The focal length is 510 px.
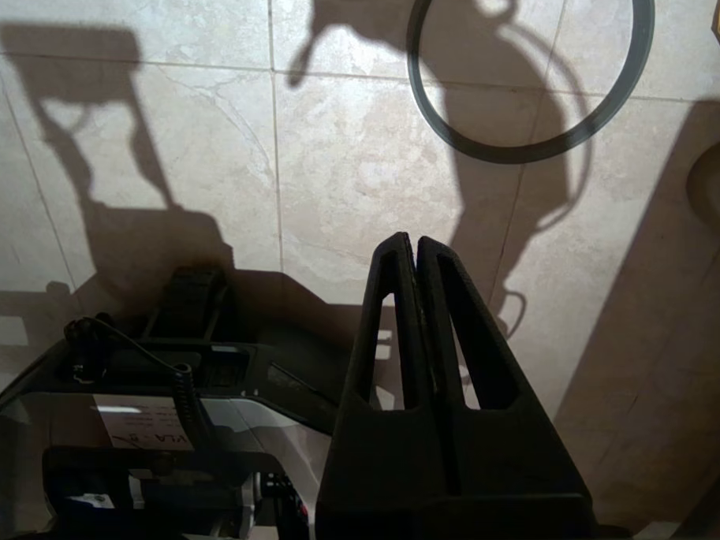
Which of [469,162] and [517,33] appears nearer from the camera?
[517,33]

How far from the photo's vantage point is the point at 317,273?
72.4 cm

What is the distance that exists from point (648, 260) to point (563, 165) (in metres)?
0.205

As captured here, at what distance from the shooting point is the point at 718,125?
57.7cm

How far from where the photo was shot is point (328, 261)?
2.330 feet

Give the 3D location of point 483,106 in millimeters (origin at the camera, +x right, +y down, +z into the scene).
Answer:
(140, -185, 574)

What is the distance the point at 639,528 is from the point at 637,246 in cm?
79.5

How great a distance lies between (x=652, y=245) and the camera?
0.677 metres

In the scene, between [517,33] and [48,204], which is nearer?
[517,33]

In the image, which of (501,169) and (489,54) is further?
(501,169)

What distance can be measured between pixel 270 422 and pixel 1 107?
477 mm

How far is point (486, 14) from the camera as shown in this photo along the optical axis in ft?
1.699

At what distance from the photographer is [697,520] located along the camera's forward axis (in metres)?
1.068

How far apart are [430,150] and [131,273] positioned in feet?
1.488

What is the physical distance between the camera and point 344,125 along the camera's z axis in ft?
1.949

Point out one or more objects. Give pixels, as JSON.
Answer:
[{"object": "ring", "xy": [522, 154]}]

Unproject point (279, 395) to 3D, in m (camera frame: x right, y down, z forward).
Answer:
(-0.083, 0.130, 0.529)

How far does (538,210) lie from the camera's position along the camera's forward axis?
652 mm
